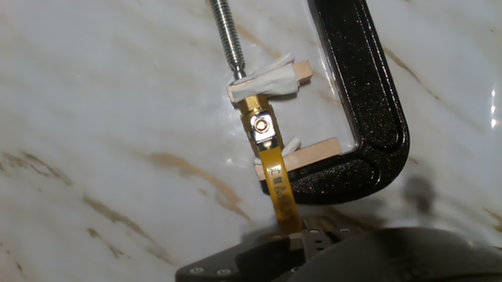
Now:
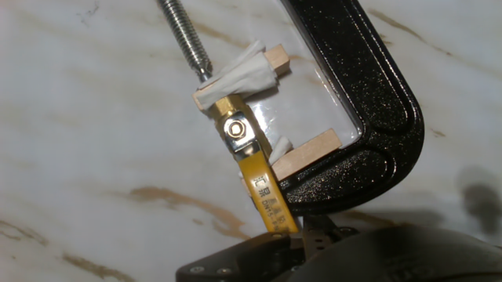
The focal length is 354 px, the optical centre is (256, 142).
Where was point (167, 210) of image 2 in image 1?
[180, 177]
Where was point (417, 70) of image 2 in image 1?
[410, 106]
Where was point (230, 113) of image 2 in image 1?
[255, 109]
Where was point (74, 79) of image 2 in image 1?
[120, 48]
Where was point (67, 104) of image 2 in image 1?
[110, 69]
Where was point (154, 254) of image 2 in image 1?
[162, 211]
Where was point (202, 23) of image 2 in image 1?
[242, 27]
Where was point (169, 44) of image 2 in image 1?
[210, 37]
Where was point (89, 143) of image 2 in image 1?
[123, 107]
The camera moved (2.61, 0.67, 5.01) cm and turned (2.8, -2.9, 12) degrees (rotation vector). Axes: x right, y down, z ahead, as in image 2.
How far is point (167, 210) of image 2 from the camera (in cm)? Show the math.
In image 1: (180, 177)
Lens distortion: small
With the camera's turn undone = (180, 177) rotated by (-2.8, 2.9, -12) degrees = (209, 207)
Disparity in x = 209 - 167 = 42 px
Pixels from centre = 209 - 256 = -47 px
Depth = (focal length × move right - pixels from centre × move ahead) / disparity = (354 × 2.61 - (-47) × 5.01) / 42 = (923.94 - (-235.47)) / 42 = 1159.41 / 42 = 27.6 cm
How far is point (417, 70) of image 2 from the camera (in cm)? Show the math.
In image 1: (410, 106)
Lens distortion: small
With the camera's turn undone = (410, 106) rotated by (-2.8, 2.9, -12) degrees = (421, 89)
Disparity in y = 89 - 70 = 19 px
Pixels from centre = 89 - 142 = -53 px
Depth = (focal length × move down - pixels from centre × move ahead) / disparity = (354 × 0.67 - (-53) × 5.01) / 19 = (237.18 - (-265.53)) / 19 = 502.71 / 19 = 26.5 cm
